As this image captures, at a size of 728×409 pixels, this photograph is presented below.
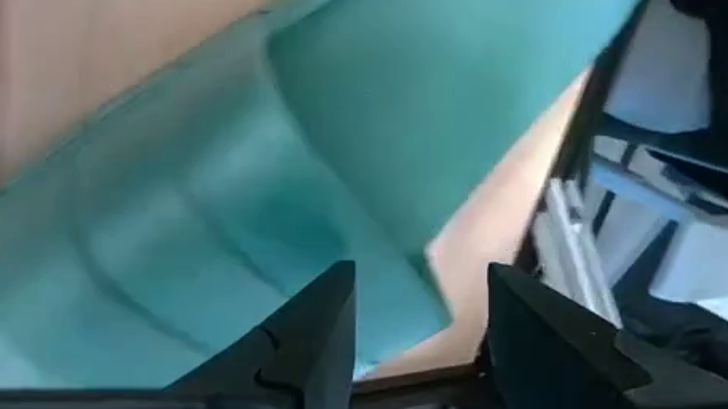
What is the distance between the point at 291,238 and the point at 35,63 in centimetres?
8.2

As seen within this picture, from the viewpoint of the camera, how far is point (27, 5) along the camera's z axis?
12.9 cm

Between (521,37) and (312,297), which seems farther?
(521,37)

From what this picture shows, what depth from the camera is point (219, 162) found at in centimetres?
11.6

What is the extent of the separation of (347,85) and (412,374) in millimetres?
159

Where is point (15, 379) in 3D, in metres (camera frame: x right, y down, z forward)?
(-0.083, 0.042, 0.126)

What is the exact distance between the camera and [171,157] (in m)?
0.12

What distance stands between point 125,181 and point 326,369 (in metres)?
0.07

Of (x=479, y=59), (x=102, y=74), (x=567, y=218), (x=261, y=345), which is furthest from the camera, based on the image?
(x=567, y=218)

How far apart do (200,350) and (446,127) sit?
0.338 feet

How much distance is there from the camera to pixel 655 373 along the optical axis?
6.2cm

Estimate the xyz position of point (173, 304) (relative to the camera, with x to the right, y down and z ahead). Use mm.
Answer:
(-45, 23, 123)

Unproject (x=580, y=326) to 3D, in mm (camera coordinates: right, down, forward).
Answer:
(32, 18, 76)

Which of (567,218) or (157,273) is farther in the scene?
(567,218)

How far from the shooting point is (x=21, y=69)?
0.439ft

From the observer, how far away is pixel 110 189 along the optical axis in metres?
0.12

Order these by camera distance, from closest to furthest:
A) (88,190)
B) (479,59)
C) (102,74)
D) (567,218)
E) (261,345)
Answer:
(261,345), (88,190), (102,74), (479,59), (567,218)

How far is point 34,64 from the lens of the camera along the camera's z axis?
135 millimetres

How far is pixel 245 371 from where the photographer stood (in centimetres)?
6.3

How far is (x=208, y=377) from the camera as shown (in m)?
0.06

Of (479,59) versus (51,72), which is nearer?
(51,72)

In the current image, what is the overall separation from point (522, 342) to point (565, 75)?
0.459ft
